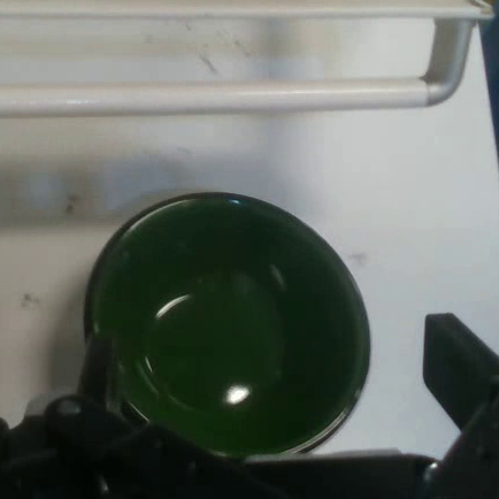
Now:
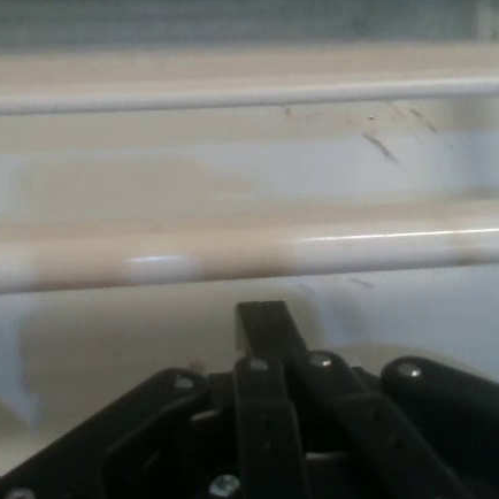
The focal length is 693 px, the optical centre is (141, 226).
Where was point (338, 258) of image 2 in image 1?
[133, 106]
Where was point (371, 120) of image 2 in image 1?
[206, 46]
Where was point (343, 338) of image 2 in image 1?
[169, 183]
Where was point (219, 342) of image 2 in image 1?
[90, 183]
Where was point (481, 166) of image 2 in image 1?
[274, 80]
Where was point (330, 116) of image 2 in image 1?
[179, 43]
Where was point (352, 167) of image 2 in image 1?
[189, 78]
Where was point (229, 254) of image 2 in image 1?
[74, 101]
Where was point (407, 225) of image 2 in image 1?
[170, 90]
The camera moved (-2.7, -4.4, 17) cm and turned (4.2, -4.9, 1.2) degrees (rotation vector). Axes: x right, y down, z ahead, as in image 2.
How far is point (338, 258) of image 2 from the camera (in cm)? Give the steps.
Match in image 1: (133, 106)
Lens distortion: small
With the camera's turn undone = (133, 106) rotated by (-4.2, 4.9, -1.2) degrees = (190, 157)
Disparity in x = 190 - 338 = -148 px
Pixels from centre = 190 - 141 = 49 px
Depth = (focal length · move right - pixels from centre · move ahead) / disparity = (693 · (-2.7) - 49 · 17) / (-148) = (-1871.1 - 833) / (-148) = -2704.1 / (-148) = 18.3 cm
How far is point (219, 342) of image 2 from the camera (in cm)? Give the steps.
Match in image 1: (90, 183)
Lens distortion: small
With the camera's turn undone = (90, 183) rotated by (-4.2, 4.9, -1.2) degrees = (149, 234)
Disparity in y = 234 - 342 = -108 px
Pixels from centre = 234 - 226 = 8 px
Depth = (focal length · move down - pixels from centre · move ahead) / disparity = (693 · (-4.4) - 8 · 17) / (-108) = (-3049.2 - 136) / (-108) = -3185.2 / (-108) = 29.5 cm
